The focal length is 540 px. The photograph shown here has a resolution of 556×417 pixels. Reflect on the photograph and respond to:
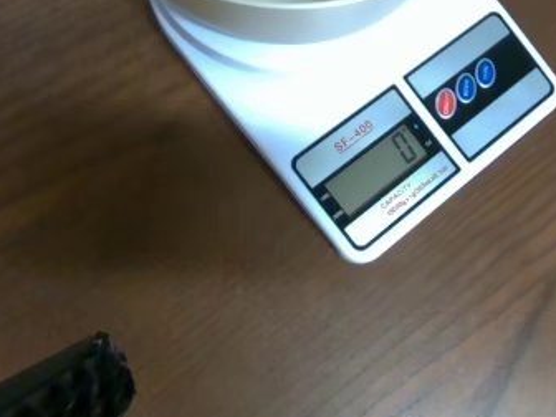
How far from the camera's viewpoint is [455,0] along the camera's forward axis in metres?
0.276

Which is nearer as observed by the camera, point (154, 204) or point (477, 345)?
point (477, 345)

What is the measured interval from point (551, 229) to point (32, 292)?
265 millimetres

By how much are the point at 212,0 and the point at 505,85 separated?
0.531ft

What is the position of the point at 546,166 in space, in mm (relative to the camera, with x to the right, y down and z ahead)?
(149, -23, 279)

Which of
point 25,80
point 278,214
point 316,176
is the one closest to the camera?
point 316,176

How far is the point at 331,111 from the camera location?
0.267 metres

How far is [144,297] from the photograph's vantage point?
0.278 meters

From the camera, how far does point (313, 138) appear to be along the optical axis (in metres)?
0.264

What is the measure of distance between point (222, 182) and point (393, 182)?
0.289 feet

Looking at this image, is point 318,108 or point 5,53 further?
point 5,53

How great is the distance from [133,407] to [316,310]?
0.314ft

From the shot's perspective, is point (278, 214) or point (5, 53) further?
point (5, 53)

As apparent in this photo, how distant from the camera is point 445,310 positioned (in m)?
0.268

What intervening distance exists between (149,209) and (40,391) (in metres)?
0.205

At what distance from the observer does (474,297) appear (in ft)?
0.879

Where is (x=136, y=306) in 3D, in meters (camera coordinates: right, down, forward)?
(-0.067, 0.047, 0.278)

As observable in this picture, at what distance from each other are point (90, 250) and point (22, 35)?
0.124 m

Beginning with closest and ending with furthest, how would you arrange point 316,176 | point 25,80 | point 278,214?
point 316,176 → point 278,214 → point 25,80

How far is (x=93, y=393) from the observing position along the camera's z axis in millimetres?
99

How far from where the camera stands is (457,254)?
0.273 metres

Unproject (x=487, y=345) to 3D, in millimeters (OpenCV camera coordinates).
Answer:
(107, 70, 263)

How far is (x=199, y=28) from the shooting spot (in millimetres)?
251
